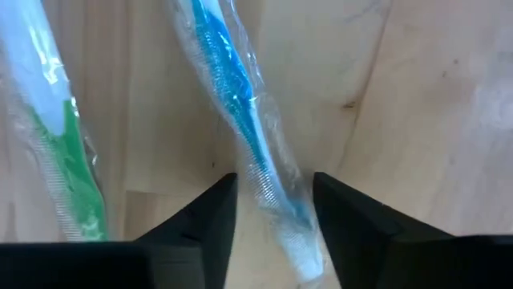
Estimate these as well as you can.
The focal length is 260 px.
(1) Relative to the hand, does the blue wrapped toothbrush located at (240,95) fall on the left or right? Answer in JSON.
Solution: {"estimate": "left"}
